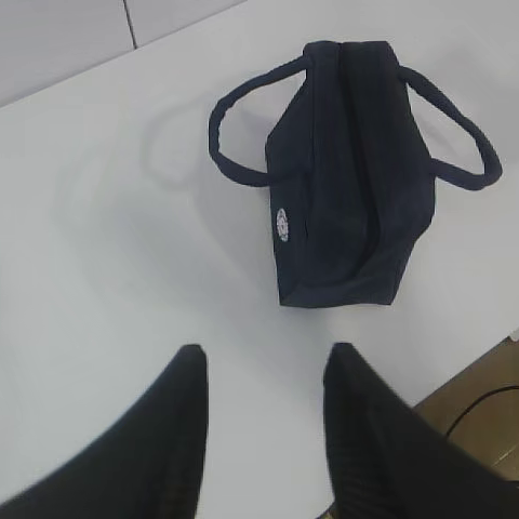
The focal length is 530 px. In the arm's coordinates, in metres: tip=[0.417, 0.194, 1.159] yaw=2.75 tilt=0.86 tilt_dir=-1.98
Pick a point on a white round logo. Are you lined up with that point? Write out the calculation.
White round logo: pixel (281, 216)
Where the gripper would land if lowered straight down: (252, 492)
Offset right in the image ≈ 0.026 m
Offset up in the image ≈ 0.248 m
Image right, in the arm's axes = (cos(yaw), sin(yaw)) = (cos(2.75), sin(2.75)) = (-0.924, 0.382)
Image up, in the arm's axes = (-sin(yaw), cos(yaw)) = (-0.382, -0.924)
Move = offset right * image right + offset up * image up = 0.026 * (-0.924, 0.382) + 0.248 * (-0.382, -0.924) = (-0.119, -0.219) m
Target = tip + move = (0.417, 0.194) + (-0.119, -0.219) = (0.298, -0.025) m
Length of the move = sqrt((-0.119)^2 + (-0.219)^2) = 0.249 m
Lined up (within 0.02 m)? 0.249 >= 0.02, so no
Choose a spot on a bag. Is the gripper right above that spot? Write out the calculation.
Bag: pixel (354, 172)
Where the gripper would land if lowered straight down: (252, 492)
Offset right in the image ≈ 0.078 m
Offset up in the image ≈ 0.223 m
Image right, in the arm's axes = (cos(yaw), sin(yaw)) = (cos(2.75), sin(2.75)) = (-0.924, 0.382)
Image up, in the arm's axes = (-sin(yaw), cos(yaw)) = (-0.382, -0.924)
Move = offset right * image right + offset up * image up = 0.078 * (-0.924, 0.382) + 0.223 * (-0.382, -0.924) = (-0.157, -0.176) m
Target = tip + move = (0.417, 0.194) + (-0.157, -0.176) = (0.260, 0.018) m
Length of the move = sqrt((-0.157)^2 + (-0.176)^2) = 0.236 m
Lined up (within 0.02 m)? 0.236 >= 0.02, so no
